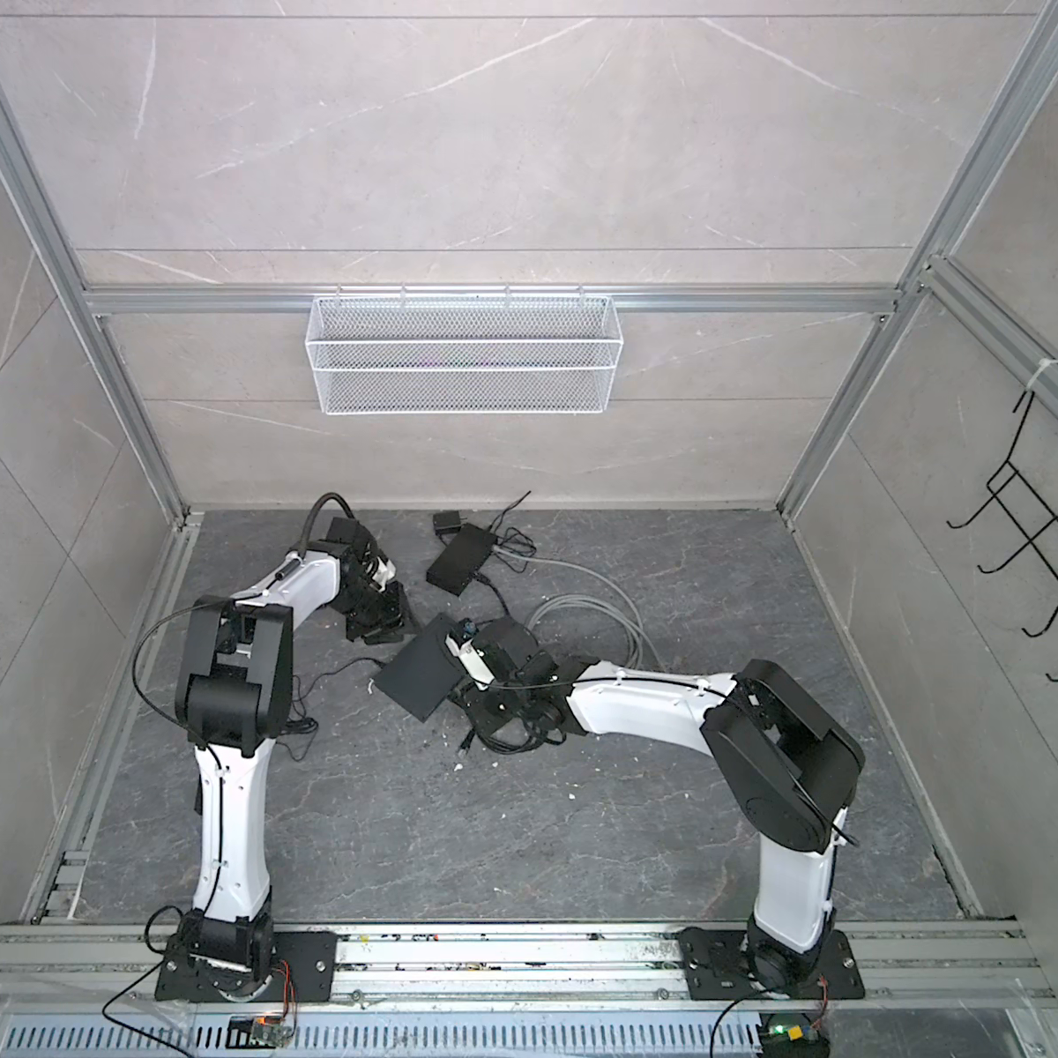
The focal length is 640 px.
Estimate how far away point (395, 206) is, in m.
0.852
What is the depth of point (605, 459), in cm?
119.4
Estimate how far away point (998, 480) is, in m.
0.792
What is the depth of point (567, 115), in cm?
77.6
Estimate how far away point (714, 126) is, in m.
0.789
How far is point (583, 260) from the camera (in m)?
0.913
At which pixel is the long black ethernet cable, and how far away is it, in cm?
(477, 574), 112.3 cm
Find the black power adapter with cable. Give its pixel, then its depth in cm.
(446, 523), 120.0 cm
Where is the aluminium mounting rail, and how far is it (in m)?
(14, 967), 0.757 m
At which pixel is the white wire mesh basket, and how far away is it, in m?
(359, 366), 0.959 m
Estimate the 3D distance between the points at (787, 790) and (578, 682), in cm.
23.0
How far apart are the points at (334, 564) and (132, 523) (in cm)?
56.9
